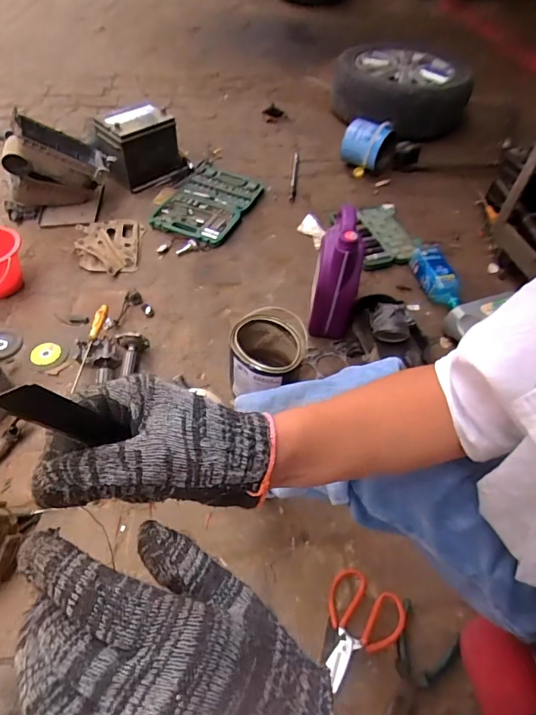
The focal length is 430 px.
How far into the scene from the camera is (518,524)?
37.1 cm

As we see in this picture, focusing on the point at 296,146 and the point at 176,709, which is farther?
the point at 296,146

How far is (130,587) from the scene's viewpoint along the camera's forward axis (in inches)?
7.27

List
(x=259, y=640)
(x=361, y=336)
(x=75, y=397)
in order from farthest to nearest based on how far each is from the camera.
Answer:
1. (x=361, y=336)
2. (x=75, y=397)
3. (x=259, y=640)

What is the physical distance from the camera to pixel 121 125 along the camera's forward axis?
1281 mm

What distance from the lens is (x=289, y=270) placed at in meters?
1.231

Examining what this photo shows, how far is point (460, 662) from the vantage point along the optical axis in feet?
2.290

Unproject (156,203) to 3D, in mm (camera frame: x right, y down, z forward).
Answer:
(-360, -499, 1385)

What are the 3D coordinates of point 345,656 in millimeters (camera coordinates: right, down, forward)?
(122, 470, 688)

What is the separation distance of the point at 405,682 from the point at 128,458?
689 millimetres

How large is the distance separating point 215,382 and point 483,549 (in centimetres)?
67.0

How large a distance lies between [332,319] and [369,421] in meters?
0.749

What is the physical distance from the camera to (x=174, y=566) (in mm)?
220

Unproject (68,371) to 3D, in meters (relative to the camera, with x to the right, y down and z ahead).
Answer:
(-0.453, 0.030, 0.977)

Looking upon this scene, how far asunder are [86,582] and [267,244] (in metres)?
1.193

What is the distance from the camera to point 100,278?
3.720 ft

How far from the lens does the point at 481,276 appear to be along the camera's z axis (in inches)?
51.15

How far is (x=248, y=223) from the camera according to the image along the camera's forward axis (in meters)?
1.341

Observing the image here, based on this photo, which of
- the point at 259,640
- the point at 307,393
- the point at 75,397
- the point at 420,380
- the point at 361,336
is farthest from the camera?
the point at 361,336

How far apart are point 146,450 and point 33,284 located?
1032 millimetres

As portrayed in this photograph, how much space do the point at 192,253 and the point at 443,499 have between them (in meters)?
0.996

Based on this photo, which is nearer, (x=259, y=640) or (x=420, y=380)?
(x=259, y=640)

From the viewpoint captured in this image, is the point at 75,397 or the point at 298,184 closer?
the point at 75,397
